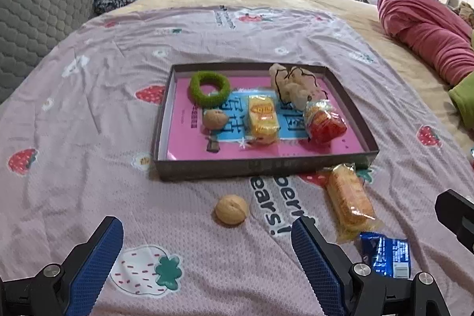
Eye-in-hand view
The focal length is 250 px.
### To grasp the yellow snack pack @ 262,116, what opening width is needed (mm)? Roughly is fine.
40mm

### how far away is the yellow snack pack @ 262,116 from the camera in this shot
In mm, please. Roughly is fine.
331mm

